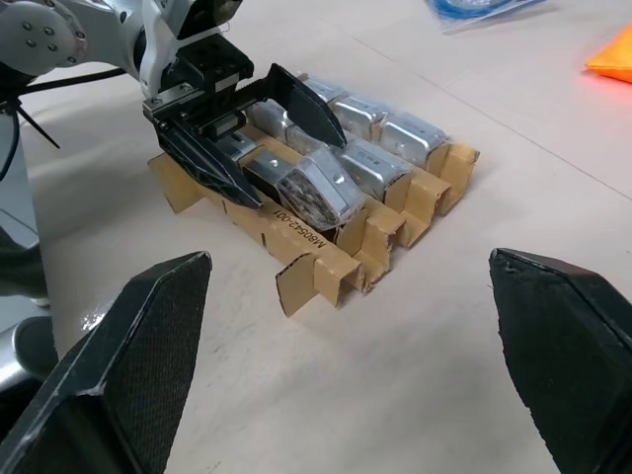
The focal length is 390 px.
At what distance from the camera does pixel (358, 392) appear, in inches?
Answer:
8.2
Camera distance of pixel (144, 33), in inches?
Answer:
9.7
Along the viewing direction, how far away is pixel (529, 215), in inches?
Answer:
10.7
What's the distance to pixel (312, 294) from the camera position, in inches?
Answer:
9.7
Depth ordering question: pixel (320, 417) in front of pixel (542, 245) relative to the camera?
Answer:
Yes.
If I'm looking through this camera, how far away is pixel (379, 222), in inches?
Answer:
9.4
